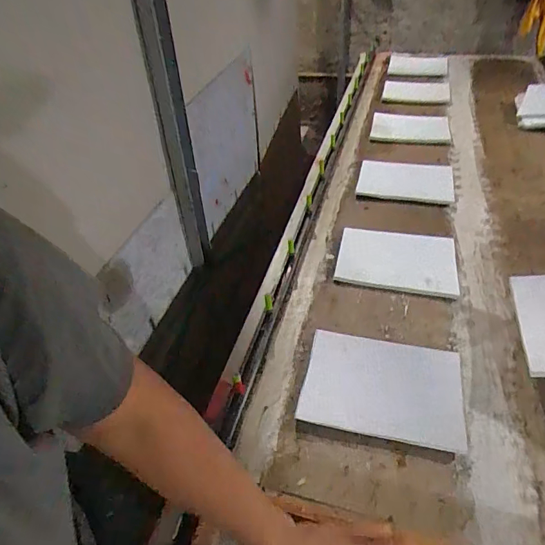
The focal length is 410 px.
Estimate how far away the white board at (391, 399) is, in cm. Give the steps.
Opposite edges: (304, 379), (464, 412)
Actual size ≈ 29.5 cm
Apparent size = sqrt((464 - 304)^2 + (412 - 379)^2) = 163 px
Distance = focal length * actual size / apparent size = 410 * 29.5 / 163 = 74.2 cm
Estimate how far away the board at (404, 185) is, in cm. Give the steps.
Opposite edges: (358, 178), (453, 187)
Actual size ≈ 29.1 cm
Apparent size = sqrt((453 - 358)^2 + (187 - 178)^2) = 95 px
Distance = focal length * actual size / apparent size = 410 * 29.1 / 95 = 125.6 cm
